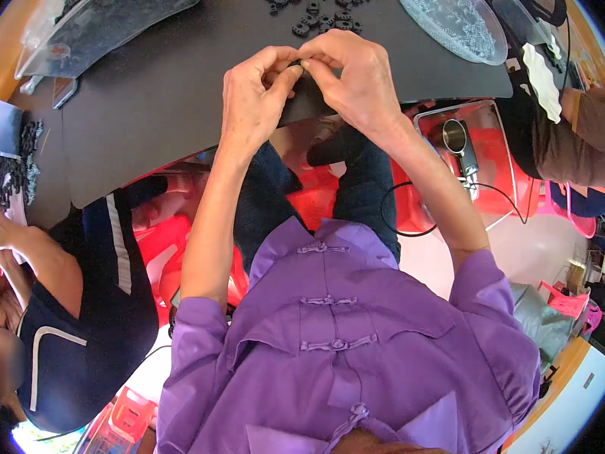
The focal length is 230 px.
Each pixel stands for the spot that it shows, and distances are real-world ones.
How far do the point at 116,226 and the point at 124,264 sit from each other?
4.17 inches

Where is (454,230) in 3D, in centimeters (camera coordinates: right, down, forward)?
(18.9, 0.7, 24.3)

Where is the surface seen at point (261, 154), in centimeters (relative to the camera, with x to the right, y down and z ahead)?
(-9.4, -16.9, 51.6)

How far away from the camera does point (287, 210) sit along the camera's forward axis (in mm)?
496

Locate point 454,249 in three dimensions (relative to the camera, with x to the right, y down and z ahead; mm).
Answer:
(209, 33, 269)

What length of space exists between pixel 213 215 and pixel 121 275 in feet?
1.48

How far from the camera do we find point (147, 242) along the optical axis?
763mm

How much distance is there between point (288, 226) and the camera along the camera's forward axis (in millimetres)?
439

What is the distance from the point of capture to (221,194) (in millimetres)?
215

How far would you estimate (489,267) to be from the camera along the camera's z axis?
8.10 inches

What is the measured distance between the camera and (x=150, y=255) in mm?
697

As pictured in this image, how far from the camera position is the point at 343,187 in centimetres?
53.0

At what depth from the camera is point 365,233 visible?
440 millimetres

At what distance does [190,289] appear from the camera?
10.15 inches
